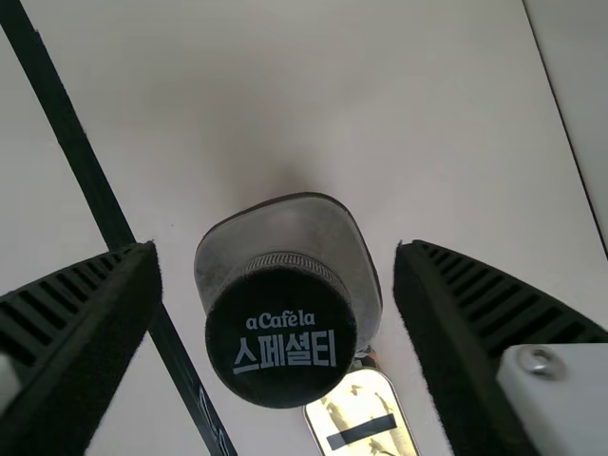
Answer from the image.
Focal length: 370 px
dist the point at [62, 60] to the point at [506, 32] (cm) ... 29.4
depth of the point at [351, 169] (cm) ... 25.2
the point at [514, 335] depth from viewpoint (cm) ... 7.2
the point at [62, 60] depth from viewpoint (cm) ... 24.4
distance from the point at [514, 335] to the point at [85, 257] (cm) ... 26.8
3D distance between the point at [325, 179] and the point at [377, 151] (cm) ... 4.0
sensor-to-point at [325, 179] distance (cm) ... 25.3
